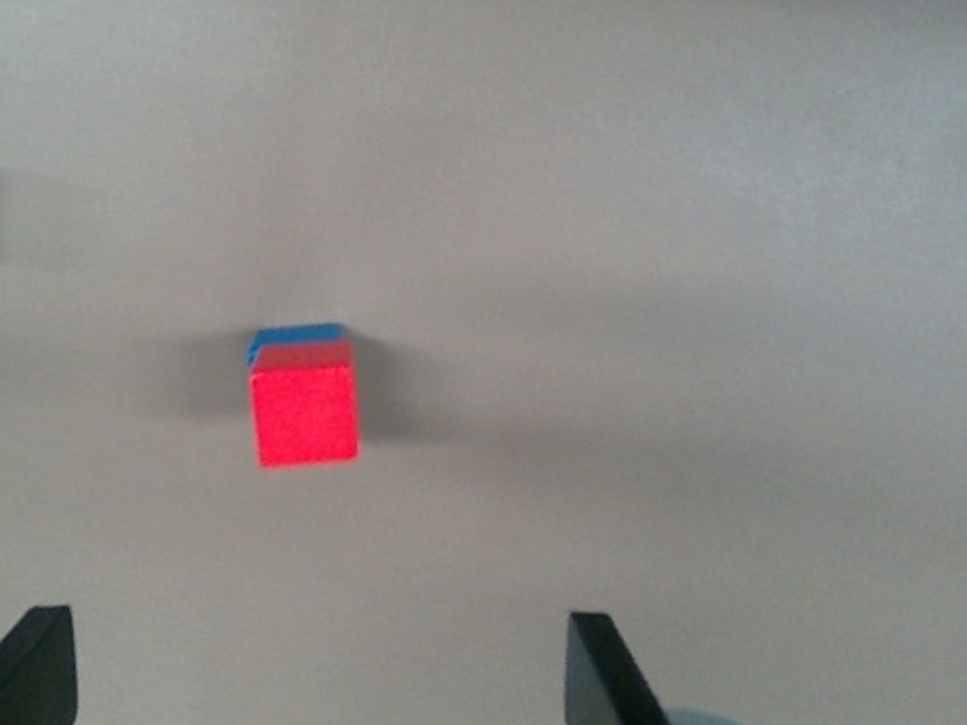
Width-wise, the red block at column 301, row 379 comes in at 4.8cm.
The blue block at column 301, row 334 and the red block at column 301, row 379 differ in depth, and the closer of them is the red block.
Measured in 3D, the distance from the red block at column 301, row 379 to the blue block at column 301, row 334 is 7.5cm.
